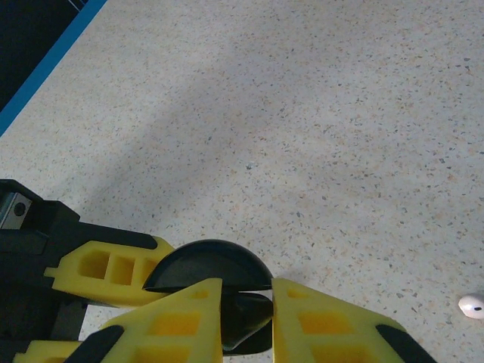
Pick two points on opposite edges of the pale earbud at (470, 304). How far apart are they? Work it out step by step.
Physical size ~ 1.5 cm
Edge pixels: (470, 293), (470, 318)
Size in pixels = 318 - 293 = 25 px
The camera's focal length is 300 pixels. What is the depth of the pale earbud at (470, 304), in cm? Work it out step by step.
Depth = focal length * physical size / size in pixels = 300 * 1.5 / 25 = 18.0 cm
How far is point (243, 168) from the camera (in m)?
0.30
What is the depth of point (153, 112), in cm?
38.6
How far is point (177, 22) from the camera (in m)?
0.45
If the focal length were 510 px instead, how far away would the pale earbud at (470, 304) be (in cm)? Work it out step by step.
Depth = focal length * physical size / size in pixels = 510 * 1.5 / 25 = 30.6 cm
